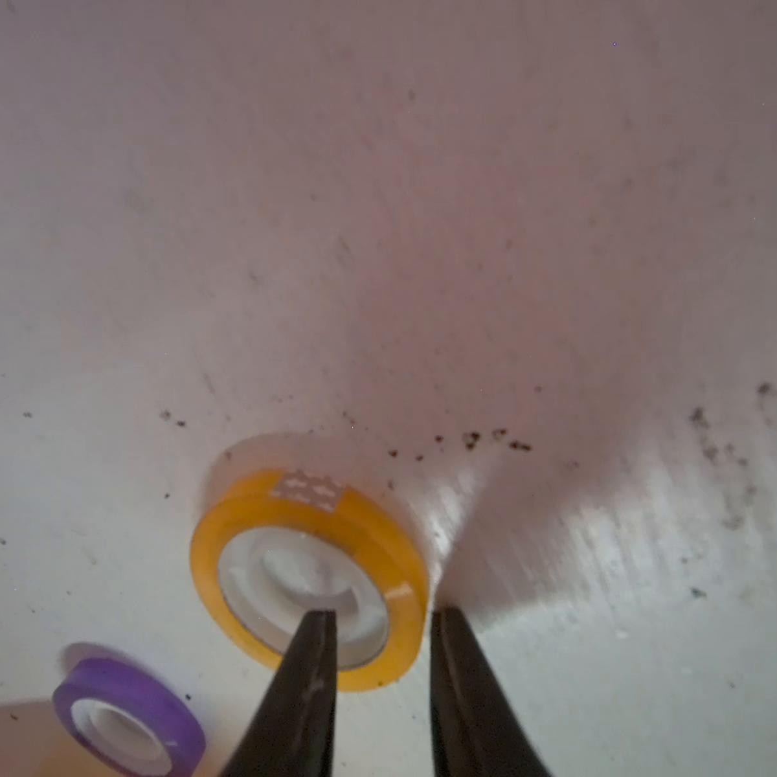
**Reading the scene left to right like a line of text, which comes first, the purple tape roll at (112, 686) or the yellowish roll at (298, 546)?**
the purple tape roll

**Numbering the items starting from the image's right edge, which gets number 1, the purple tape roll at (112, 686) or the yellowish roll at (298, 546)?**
the yellowish roll

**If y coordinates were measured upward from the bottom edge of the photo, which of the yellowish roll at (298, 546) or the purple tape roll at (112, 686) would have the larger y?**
the yellowish roll

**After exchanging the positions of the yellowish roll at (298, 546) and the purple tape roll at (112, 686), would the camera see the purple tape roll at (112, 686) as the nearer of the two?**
yes

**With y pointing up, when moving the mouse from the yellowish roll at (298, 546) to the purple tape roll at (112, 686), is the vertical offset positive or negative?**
negative

